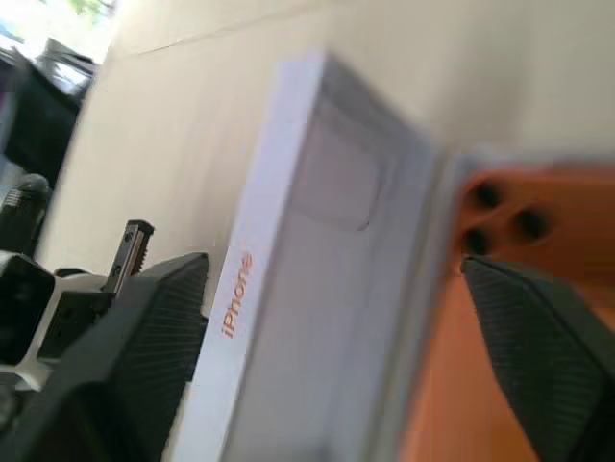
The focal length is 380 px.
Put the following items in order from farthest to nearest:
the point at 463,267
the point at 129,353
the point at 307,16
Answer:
the point at 307,16 > the point at 463,267 > the point at 129,353

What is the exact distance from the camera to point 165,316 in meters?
0.071

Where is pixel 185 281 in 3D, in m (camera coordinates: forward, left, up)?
(0.084, 0.026, -0.011)

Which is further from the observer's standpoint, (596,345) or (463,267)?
(463,267)

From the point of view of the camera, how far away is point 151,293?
7.0cm

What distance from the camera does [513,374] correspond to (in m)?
0.078

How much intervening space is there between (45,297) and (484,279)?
0.191 meters

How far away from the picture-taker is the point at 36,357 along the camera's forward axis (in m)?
0.179

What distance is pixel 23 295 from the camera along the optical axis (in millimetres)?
171

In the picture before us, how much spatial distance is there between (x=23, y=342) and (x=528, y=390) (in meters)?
0.201

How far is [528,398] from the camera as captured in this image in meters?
0.073

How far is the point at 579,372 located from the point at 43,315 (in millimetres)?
207

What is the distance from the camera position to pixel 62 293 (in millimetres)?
189

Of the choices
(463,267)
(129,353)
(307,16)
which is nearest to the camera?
(129,353)

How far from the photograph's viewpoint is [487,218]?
134 millimetres

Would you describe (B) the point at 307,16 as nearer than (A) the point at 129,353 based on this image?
No

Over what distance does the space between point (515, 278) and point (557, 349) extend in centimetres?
1.7

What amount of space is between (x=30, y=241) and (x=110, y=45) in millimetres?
519

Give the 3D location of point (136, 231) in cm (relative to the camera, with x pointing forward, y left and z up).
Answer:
(22.1, 9.7, 0.0)

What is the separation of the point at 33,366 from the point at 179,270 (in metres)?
0.149

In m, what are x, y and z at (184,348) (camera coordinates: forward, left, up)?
(0.083, 0.026, -0.026)

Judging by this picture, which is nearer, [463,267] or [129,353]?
[129,353]

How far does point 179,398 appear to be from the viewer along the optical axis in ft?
0.271
